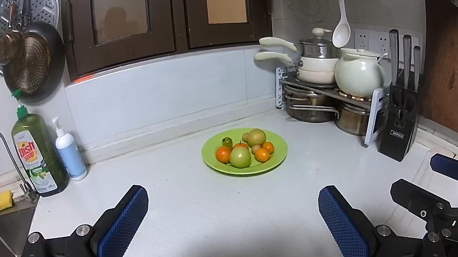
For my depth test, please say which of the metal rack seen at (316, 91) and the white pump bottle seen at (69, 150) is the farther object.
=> the metal rack
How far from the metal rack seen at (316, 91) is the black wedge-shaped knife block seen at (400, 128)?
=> 0.286 m
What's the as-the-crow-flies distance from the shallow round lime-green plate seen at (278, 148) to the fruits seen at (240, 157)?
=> 0.121 m
